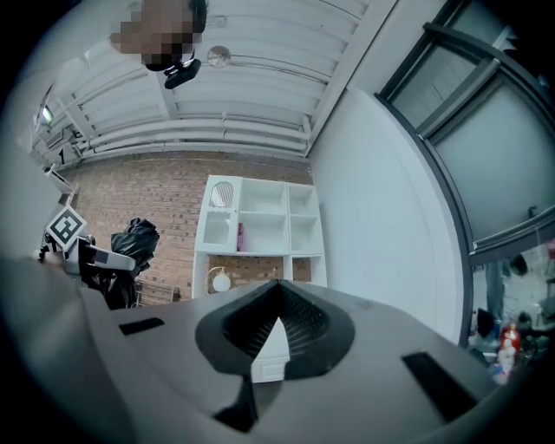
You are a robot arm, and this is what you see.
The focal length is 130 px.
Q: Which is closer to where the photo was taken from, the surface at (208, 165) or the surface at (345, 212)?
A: The surface at (345, 212)
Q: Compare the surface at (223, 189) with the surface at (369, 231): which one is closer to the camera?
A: The surface at (369, 231)
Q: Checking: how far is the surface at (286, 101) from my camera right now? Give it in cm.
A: 133.8 cm
